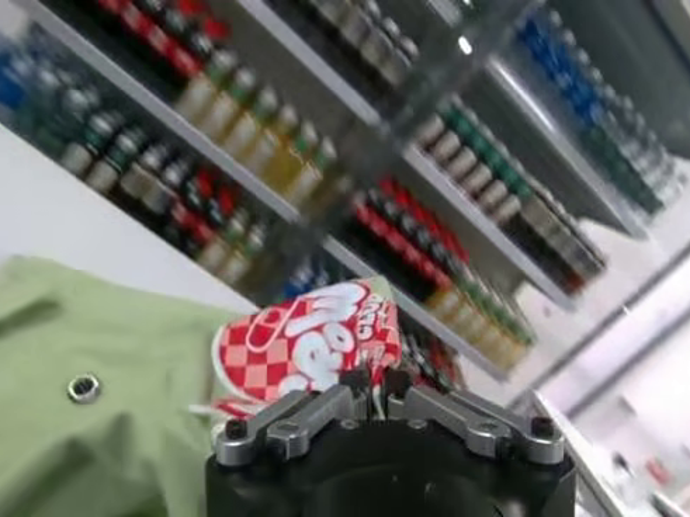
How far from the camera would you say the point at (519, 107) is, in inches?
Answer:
56.6 in.
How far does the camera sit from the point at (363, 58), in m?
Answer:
1.278 m.
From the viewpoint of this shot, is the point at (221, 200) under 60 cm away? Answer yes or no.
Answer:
No.
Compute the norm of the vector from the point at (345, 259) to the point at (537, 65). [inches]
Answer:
32.1 in.
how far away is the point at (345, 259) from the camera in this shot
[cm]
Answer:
141.8 cm.
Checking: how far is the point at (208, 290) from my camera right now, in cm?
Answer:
50.4 cm.
